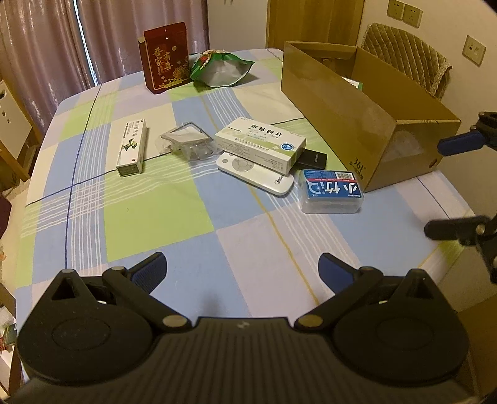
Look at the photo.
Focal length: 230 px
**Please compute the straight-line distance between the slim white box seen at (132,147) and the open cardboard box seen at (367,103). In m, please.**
About 0.344 m.

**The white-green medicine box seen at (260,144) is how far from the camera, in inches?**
About 12.0 in.

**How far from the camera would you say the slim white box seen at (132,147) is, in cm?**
About 33.1 cm.

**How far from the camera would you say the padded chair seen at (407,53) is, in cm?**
About 56.2 cm.

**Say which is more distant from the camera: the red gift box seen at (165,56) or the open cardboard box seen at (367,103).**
The red gift box.

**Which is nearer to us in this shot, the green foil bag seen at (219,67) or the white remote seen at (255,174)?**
The white remote.

